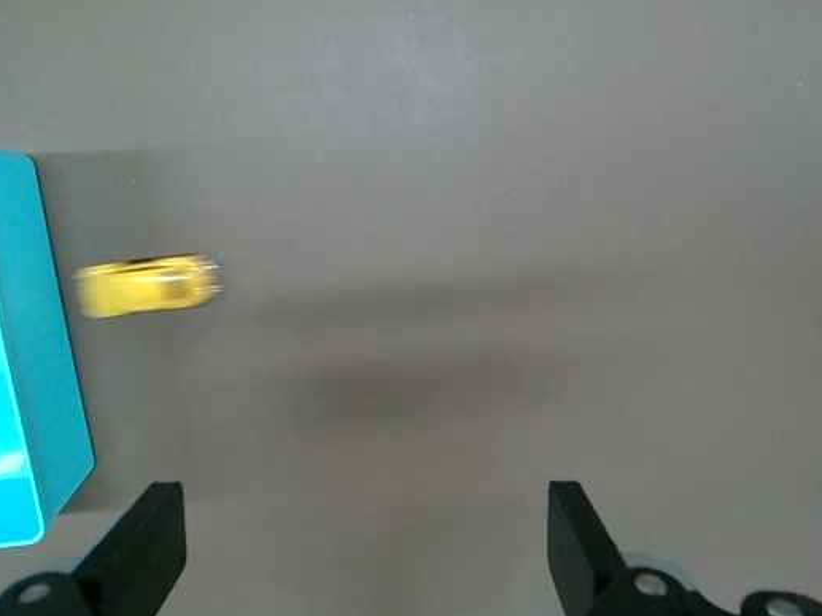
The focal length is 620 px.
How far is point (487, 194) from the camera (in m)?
0.545
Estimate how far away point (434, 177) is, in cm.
54.2
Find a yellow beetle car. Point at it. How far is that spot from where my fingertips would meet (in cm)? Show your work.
Where the fingertips would meet: at (368, 491), depth ≈ 16.4 cm
Yellow beetle car: at (182, 282), depth ≈ 54.9 cm
Forward = object depth − fingertip depth = 54.9 − 16.4 = 38.5 cm
Right of the fingertips ≈ -19.1 cm
Down from the fingertips ≈ -4.1 cm
Straight-line distance = √(forward² + right² + down²) = √(38.5² + (-19.1)² + (-4.1)²) = 43.2 cm
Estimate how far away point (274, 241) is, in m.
0.551
